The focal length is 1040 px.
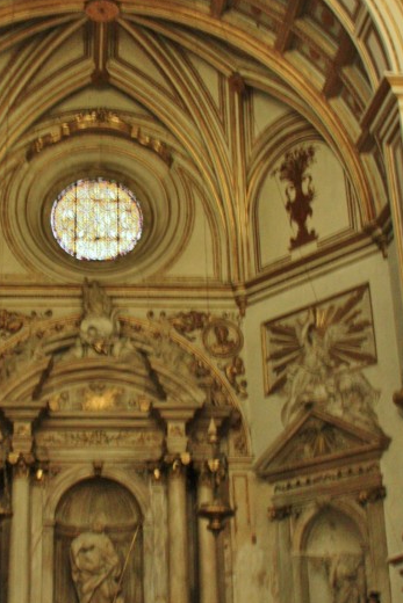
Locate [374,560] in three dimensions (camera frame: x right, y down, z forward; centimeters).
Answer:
(231, 348, 1416)

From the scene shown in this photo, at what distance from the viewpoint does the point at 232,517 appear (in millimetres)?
15998

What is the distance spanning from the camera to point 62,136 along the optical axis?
18182 mm

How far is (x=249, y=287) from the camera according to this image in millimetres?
17168

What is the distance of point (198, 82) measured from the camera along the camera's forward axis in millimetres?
17571

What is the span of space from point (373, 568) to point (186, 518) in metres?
3.07

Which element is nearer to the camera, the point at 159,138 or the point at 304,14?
the point at 304,14

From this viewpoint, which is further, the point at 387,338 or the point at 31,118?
the point at 31,118

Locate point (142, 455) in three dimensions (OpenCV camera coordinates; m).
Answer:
(-0.93, 2.42, 16.28)

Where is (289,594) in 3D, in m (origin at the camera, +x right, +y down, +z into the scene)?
(1.28, 4.27, 15.28)

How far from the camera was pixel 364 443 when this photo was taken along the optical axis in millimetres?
14486

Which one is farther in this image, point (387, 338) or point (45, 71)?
point (45, 71)

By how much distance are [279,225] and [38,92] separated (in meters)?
4.68

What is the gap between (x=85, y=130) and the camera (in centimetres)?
1829

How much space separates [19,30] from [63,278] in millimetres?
4103

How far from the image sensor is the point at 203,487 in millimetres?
16038

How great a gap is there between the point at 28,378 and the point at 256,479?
3864 millimetres

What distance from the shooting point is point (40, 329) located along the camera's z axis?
55.1 feet

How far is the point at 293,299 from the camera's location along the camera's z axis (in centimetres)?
1651

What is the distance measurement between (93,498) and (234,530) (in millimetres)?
2292

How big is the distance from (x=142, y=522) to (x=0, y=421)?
270 cm
